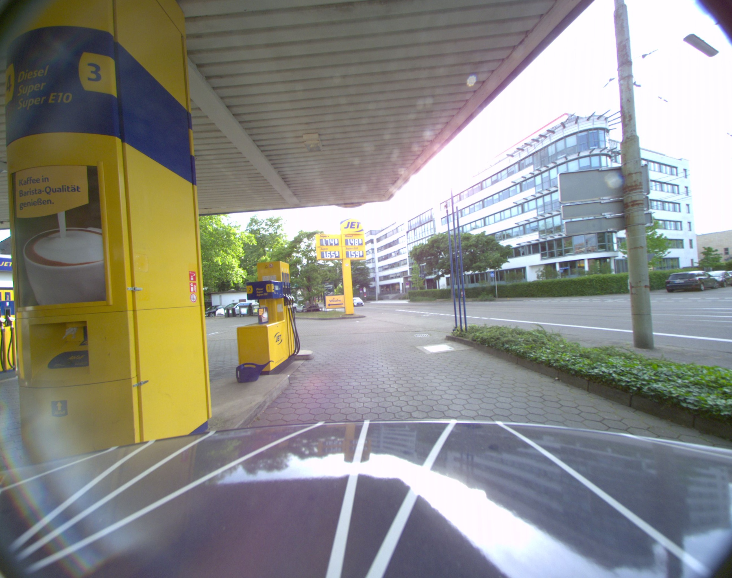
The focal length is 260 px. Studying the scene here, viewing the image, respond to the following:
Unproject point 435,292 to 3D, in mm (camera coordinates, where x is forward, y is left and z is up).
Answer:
(44480, -11784, -135)

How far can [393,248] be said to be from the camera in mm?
73582

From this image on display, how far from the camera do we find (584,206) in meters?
6.26

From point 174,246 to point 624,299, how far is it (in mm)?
27338

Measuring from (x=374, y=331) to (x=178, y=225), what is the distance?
408 inches

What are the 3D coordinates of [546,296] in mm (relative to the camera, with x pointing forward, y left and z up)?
(27230, -18914, -460)

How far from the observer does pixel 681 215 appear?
4412 centimetres

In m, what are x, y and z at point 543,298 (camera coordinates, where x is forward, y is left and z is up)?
(26.87, -18.41, -0.65)

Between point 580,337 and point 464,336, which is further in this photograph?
point 580,337

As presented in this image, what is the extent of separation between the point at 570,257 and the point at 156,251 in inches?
1596

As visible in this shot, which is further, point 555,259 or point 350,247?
point 555,259

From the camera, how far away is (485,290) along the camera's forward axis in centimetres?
3452

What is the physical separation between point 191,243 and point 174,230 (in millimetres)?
215

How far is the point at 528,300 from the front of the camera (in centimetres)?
2560

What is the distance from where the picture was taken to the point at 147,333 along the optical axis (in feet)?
6.98

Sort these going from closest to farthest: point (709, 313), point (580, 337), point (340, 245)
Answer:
point (580, 337) < point (709, 313) < point (340, 245)

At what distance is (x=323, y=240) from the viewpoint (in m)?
20.3

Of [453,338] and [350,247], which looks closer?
[453,338]

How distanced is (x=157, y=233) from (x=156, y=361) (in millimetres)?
1118

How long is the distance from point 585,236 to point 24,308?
9.00 m

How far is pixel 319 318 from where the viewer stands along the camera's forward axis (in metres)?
19.6

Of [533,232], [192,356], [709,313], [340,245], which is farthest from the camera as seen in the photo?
[533,232]

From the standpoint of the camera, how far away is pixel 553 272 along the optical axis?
31.2 metres
